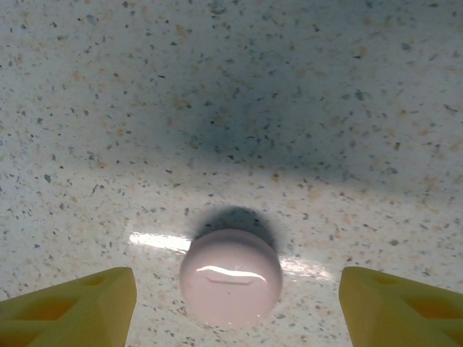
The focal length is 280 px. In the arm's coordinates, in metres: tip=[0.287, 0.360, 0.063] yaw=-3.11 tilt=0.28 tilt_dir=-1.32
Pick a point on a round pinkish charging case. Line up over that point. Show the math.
Round pinkish charging case: pixel (230, 270)
Going straight down, the gripper lands at: (241, 238)
Gap right in the picture ≈ -0.004 m
Gap up in the picture ≈ -0.013 m
Picture right, in the arm's axes = (cos(yaw), sin(yaw)) = (cos(-3.11), sin(-3.11)) = (-1.000, -0.032)
Picture up, in the arm's axes = (-sin(yaw), cos(yaw)) = (0.032, -1.000)
Move = gap right · picture right + gap up · picture up = -0.004 · (-1.000, -0.032) + (-0.013) · (0.032, -1.000) = (0.004, 0.013) m
Goal = tip + move = (0.287, 0.360) + (0.004, 0.013) = (0.291, 0.373) m
Distance to move = √(0.004² + 0.013²) = 0.014 m
Lined up already (within 0.02 m)? 0.014 < 0.02, so yes
